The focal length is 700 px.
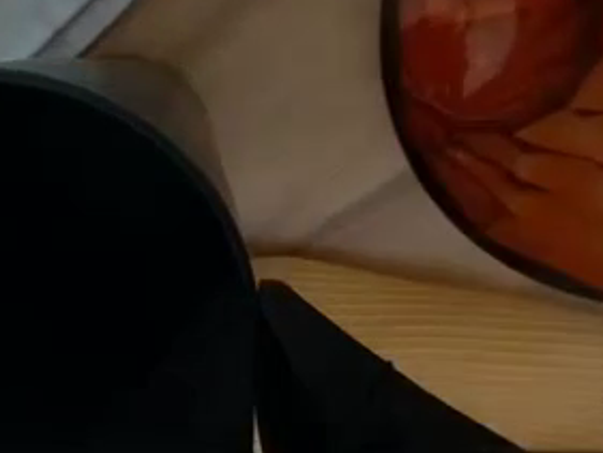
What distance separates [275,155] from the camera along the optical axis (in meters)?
0.233

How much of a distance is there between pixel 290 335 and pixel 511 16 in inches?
6.12

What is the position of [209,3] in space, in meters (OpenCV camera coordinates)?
(-0.030, -0.071, 0.216)

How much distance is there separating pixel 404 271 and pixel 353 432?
0.184m

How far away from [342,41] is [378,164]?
0.137ft

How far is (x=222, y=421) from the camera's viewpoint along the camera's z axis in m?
0.064

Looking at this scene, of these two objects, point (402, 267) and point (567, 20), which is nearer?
point (567, 20)

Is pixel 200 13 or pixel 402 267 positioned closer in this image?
pixel 200 13

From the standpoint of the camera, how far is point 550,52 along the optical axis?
0.678 ft

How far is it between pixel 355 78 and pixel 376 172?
3.2 cm

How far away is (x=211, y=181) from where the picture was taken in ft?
0.350

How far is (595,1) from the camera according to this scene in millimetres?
197

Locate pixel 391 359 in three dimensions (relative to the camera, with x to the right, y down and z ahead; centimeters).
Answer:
(2.7, 4.2, 23.0)

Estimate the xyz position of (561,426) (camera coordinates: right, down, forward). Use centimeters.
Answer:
(8.1, 6.3, 23.8)

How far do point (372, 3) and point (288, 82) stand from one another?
0.117 feet

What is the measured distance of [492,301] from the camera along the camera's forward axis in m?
0.240

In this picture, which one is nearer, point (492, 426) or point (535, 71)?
point (535, 71)

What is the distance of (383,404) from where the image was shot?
6.9cm

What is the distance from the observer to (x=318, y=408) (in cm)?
6.8

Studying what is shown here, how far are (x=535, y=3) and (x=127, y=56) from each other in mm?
123

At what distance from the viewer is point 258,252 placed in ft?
0.795
